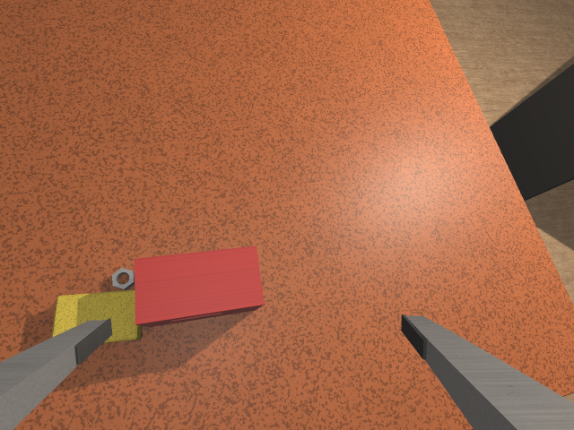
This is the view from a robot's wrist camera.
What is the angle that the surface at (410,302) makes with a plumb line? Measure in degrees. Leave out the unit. 90
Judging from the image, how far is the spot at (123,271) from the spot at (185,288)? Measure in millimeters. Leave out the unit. 119
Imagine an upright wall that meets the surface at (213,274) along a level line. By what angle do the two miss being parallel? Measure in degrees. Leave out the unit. 90
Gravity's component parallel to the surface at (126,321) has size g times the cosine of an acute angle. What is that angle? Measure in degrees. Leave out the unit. 90
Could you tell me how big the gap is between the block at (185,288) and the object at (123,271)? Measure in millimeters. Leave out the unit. 16
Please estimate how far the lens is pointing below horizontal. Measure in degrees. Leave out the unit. 65
